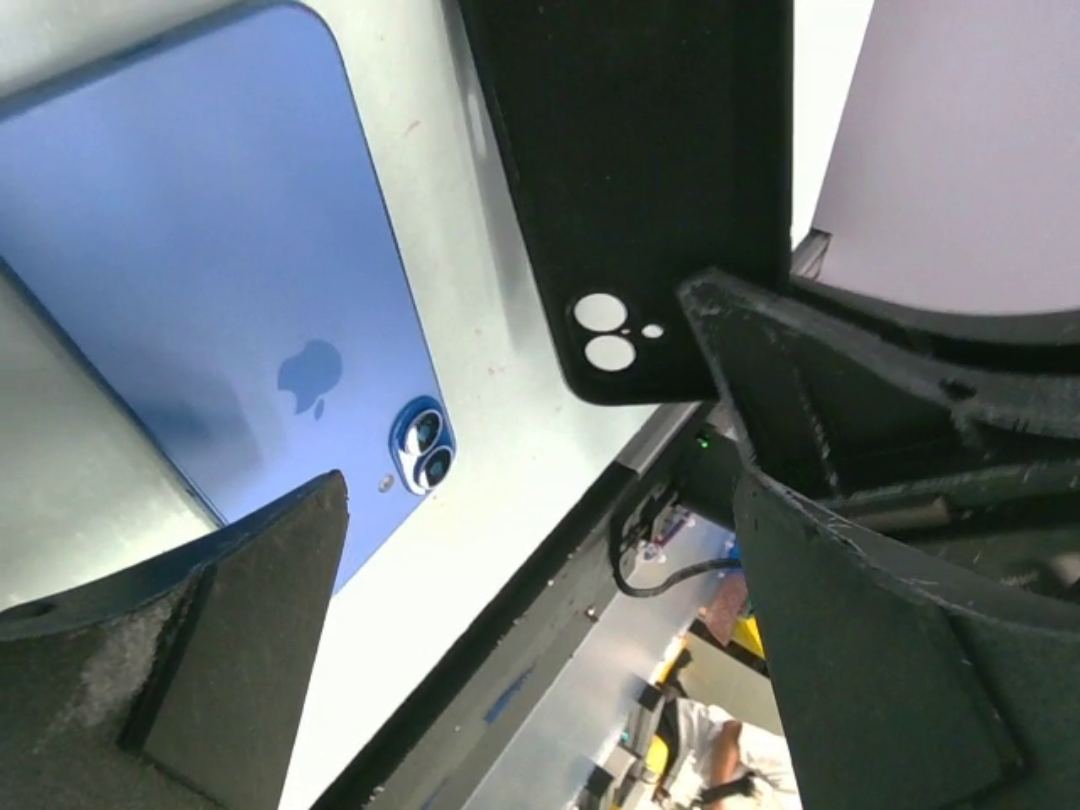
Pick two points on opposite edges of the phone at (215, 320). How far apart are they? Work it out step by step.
Real span ≈ 7.4 cm
Edge pixels: (84, 359), (401, 265)
Span in the image = √((401 − 84)² + (359 − 265)²) = 331 px
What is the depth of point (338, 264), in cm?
15.1
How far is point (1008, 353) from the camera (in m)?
0.192
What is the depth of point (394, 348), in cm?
17.8
